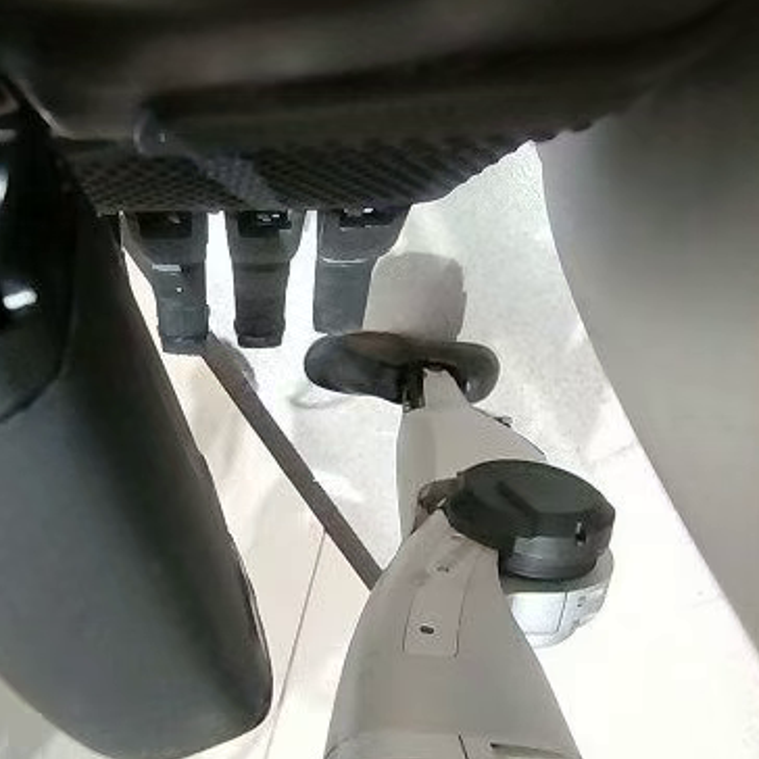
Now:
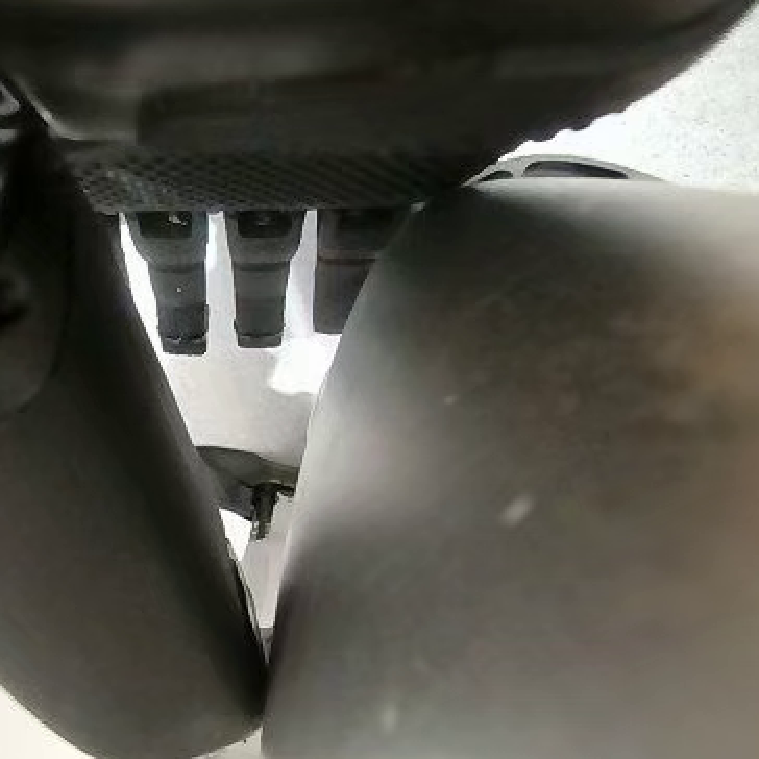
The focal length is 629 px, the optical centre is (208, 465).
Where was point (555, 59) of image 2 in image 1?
on the gripper
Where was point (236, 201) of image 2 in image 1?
on the gripper
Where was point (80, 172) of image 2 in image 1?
on the gripper
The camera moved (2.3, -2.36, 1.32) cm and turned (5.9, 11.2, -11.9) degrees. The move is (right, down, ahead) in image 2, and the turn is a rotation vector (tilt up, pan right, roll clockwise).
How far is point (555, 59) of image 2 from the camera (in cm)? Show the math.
In image 1: it moves with the camera, so can't triangulate
Depth by eye ≈ 4.9 cm
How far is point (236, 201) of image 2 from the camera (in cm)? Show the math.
In image 1: it moves with the camera, so can't triangulate
Depth by eye ≈ 8.6 cm
